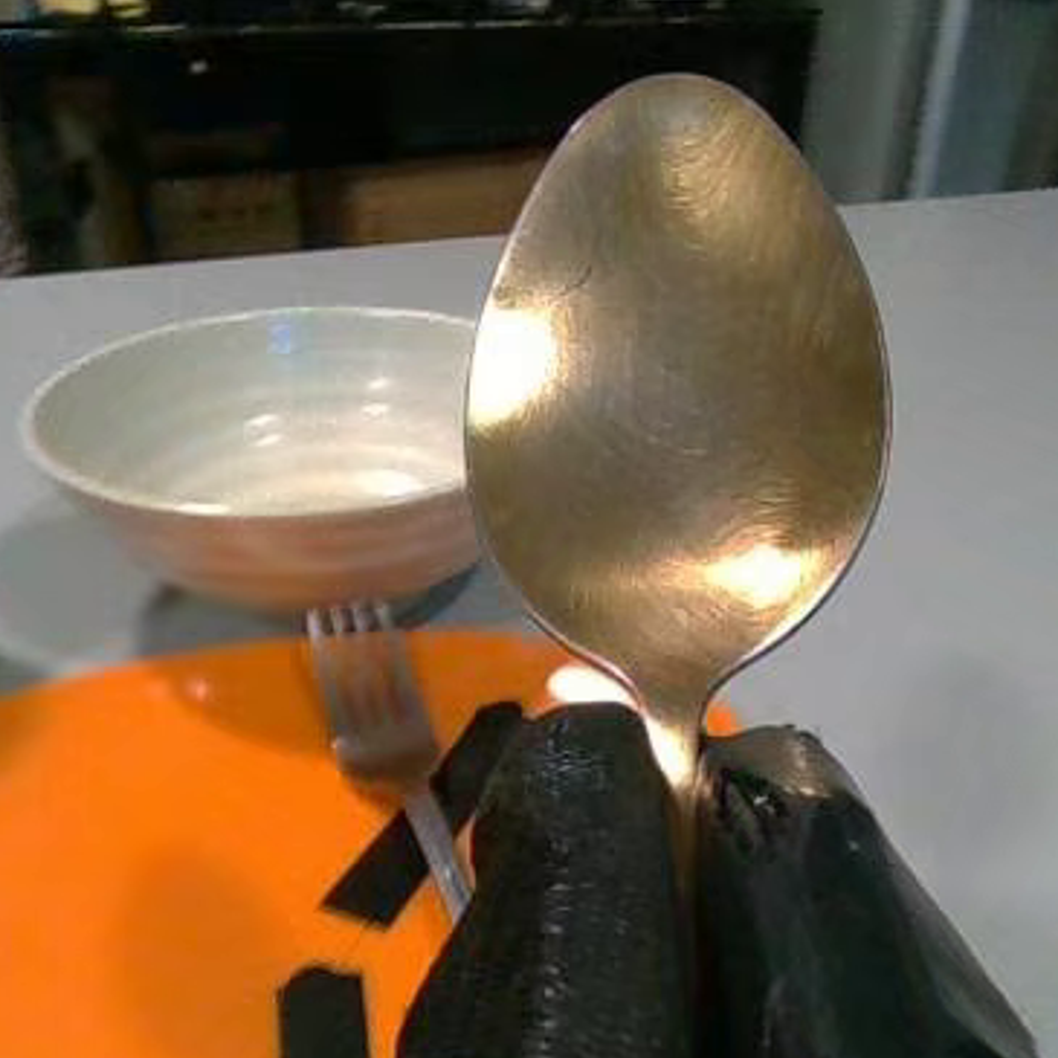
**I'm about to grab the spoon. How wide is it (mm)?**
44 millimeters

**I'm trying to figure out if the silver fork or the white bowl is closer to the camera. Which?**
the silver fork

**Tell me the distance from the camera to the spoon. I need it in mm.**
116 millimeters

